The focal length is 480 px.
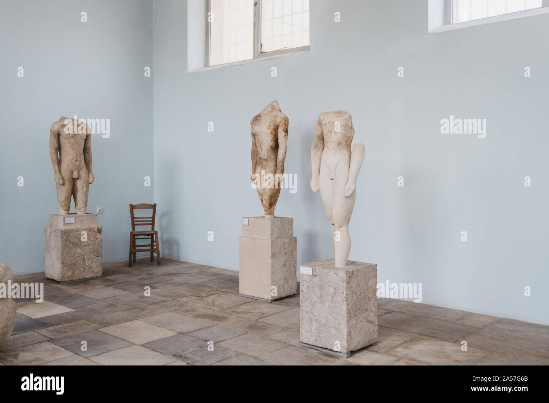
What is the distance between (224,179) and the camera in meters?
6.75

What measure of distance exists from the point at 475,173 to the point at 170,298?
3322mm

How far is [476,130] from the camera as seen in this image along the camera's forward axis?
452 centimetres

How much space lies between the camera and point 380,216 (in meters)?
5.19

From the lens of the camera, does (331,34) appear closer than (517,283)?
No

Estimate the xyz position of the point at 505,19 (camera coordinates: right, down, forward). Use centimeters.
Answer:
(211, -166, 434)

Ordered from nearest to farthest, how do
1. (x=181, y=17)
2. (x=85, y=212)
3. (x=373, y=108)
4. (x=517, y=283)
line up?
(x=517, y=283)
(x=373, y=108)
(x=85, y=212)
(x=181, y=17)

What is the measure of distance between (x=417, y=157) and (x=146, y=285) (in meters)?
3.40

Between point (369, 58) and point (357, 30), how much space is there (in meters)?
0.38

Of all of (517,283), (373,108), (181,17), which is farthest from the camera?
(181,17)

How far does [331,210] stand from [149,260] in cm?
438

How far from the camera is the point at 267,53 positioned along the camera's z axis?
6473 mm

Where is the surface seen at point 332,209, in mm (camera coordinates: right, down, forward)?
(456, 65, 3744)

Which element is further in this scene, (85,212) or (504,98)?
(85,212)

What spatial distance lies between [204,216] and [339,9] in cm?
340

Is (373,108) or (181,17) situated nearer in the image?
(373,108)

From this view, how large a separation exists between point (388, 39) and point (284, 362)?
3.55 metres

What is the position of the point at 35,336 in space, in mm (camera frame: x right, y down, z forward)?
(-1896, 1075, 3783)

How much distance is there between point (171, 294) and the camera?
17.1ft

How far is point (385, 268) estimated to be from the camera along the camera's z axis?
518cm

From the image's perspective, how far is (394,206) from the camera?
5.09m

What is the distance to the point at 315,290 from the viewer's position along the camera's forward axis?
3.51 meters

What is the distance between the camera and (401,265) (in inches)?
199
